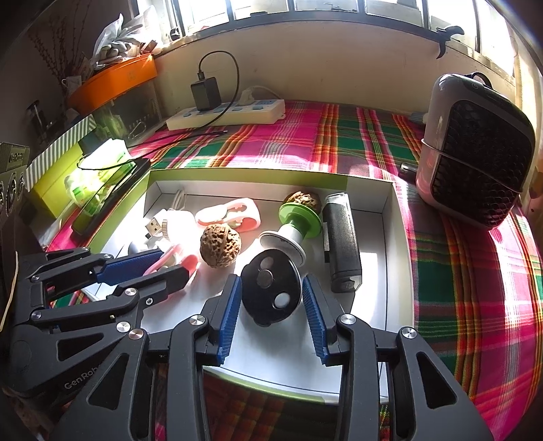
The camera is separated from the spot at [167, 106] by 0.48 metres.
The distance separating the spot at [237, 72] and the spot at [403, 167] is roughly 0.39 metres.
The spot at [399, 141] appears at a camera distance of 0.25 metres.
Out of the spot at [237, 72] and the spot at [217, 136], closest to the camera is the spot at [217, 136].
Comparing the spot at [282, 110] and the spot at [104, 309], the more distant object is the spot at [282, 110].
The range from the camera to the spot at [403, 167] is 0.19 metres.
